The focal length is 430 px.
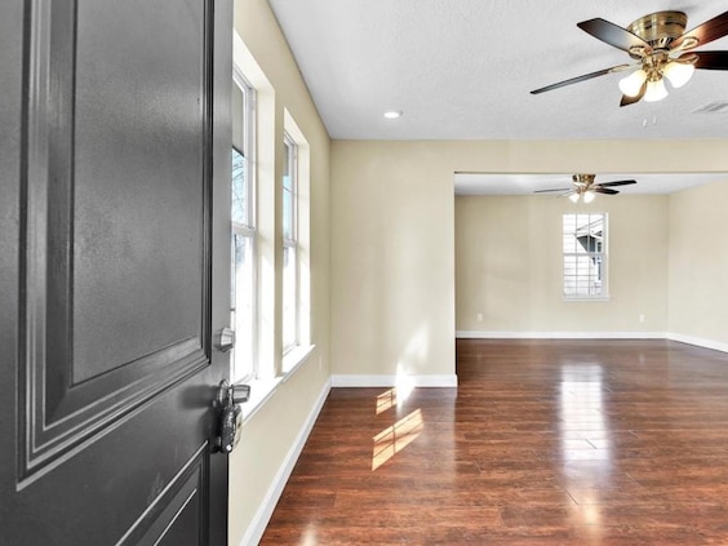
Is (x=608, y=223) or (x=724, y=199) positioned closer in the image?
(x=724, y=199)

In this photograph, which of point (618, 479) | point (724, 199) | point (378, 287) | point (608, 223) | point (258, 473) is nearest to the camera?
point (258, 473)

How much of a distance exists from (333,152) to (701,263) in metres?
6.19

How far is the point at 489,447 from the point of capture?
9.52ft

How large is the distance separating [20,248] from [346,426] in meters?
3.16

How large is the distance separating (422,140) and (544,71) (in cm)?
164

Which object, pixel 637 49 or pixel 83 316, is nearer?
pixel 83 316

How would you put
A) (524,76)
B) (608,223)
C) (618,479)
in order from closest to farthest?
(618,479), (524,76), (608,223)

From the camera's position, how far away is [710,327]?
639cm

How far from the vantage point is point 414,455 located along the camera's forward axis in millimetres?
2801

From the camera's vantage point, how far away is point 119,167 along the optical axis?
0.56 m

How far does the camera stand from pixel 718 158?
4.24m

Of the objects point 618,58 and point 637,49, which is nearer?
point 637,49

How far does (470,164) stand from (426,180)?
0.48m

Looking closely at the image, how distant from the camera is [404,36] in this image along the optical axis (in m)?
2.49

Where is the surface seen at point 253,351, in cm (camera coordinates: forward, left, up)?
(225, 57, -41)

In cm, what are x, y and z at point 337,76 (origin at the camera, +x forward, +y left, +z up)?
(304, 19, 140)

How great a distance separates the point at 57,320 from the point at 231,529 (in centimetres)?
157

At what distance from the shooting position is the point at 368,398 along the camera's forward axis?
13.4 ft

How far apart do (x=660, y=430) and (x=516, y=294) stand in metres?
4.50

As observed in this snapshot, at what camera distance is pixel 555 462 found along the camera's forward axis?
2.66 metres

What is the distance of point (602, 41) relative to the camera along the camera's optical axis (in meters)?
2.30

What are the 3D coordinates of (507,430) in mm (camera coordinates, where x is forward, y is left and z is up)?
(3197, -1097, -1197)
